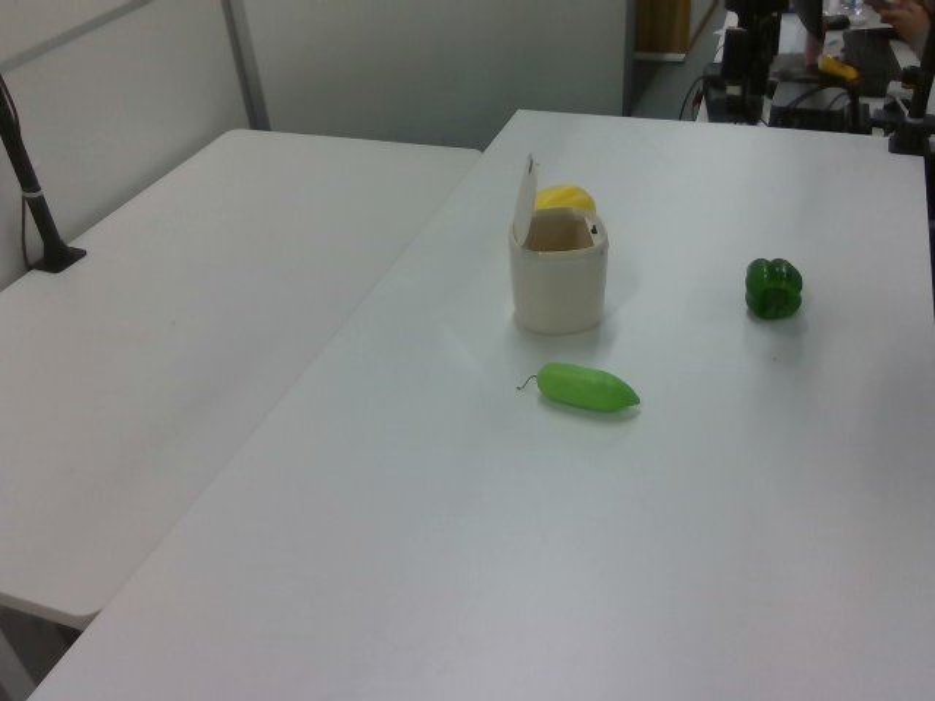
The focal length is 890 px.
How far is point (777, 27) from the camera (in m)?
1.12
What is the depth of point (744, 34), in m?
1.02
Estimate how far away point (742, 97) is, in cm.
107.5
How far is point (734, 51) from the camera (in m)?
1.03
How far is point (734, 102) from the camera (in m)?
1.08
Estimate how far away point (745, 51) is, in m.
1.03
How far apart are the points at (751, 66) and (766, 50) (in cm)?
7.0
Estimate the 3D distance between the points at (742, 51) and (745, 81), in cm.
4.0
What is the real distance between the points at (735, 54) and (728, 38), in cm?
2.0
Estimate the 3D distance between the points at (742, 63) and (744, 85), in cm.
3.9
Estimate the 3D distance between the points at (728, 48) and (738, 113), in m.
0.08
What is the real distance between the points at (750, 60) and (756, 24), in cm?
4.1
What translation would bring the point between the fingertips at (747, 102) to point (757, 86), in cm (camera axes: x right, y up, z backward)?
2.1, 2.8, -2.6
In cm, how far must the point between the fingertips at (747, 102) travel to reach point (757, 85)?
4.4
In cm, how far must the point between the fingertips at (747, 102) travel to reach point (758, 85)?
4.4
